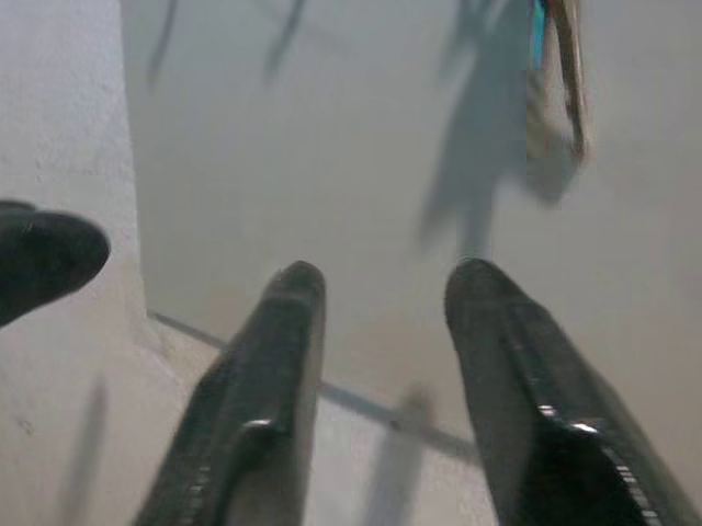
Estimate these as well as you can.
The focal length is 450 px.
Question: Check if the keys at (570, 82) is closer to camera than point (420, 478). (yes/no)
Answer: yes

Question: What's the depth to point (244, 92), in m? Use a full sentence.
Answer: The depth of point (244, 92) is 0.152 m.

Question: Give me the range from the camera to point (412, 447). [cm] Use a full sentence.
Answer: The depth of point (412, 447) is 15.4 cm.

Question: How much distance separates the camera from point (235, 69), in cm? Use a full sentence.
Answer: From the viewpoint of this photo, point (235, 69) is 15.2 cm away.

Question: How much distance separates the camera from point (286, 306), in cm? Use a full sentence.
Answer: In camera coordinates, point (286, 306) has a depth of 7.5 cm.

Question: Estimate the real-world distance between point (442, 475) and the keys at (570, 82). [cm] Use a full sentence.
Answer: The estimated distance from the keys at (570, 82) to point (442, 475) is 12.6 cm.

